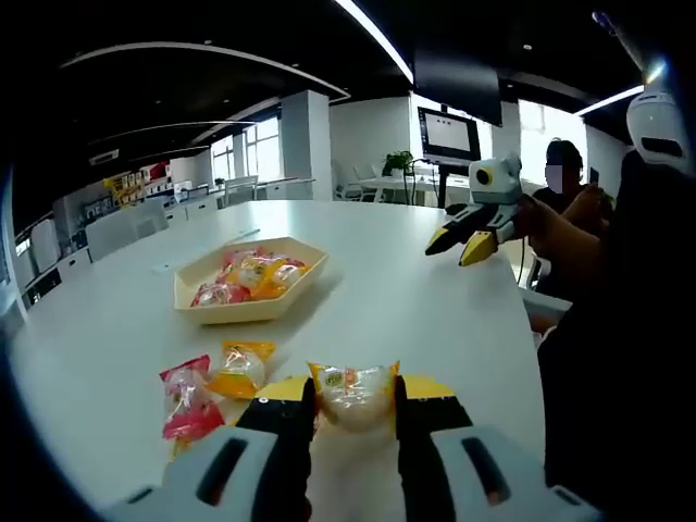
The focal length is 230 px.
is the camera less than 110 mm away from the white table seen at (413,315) no
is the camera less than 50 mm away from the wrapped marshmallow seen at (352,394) no
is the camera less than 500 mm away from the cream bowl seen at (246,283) yes
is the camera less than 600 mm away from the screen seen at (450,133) no
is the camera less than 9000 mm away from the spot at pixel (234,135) yes
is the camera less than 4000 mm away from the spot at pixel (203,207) yes
